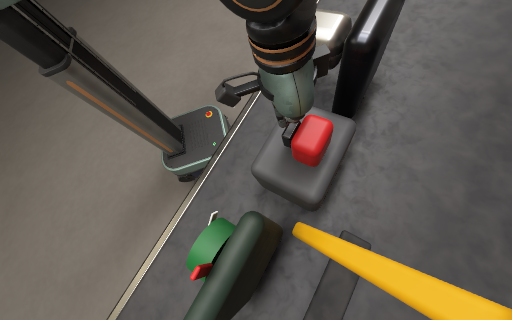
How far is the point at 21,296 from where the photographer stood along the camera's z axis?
147.6cm

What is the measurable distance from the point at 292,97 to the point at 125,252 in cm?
169.3

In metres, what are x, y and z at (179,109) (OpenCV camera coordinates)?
(-0.674, -0.445, 1.798)

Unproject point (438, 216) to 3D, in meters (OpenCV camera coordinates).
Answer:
(0.366, 0.113, 0.409)

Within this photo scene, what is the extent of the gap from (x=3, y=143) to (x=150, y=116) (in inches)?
96.81

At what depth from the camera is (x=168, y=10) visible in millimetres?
2423

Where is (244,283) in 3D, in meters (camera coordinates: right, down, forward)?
(-0.017, 0.179, 0.296)

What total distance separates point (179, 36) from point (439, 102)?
2.423m

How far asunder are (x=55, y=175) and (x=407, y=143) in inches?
101.13

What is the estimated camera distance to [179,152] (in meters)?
1.293

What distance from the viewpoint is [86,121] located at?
6.631 feet

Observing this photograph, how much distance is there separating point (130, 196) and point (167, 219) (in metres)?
0.399

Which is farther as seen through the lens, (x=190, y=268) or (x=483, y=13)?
(x=483, y=13)

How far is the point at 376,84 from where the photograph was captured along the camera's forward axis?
0.547 meters

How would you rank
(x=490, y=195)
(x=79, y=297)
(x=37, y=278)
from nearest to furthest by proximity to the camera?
(x=490, y=195), (x=79, y=297), (x=37, y=278)

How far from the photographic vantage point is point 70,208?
166.9 centimetres

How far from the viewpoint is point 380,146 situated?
0.485 meters

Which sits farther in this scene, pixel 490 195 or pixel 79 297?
pixel 79 297

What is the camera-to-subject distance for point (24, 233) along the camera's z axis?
1.681m

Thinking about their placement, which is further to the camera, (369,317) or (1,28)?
(1,28)

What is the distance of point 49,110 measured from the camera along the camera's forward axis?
2228mm

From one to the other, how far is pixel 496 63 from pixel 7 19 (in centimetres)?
125.7

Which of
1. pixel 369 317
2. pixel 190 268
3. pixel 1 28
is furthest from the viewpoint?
pixel 1 28
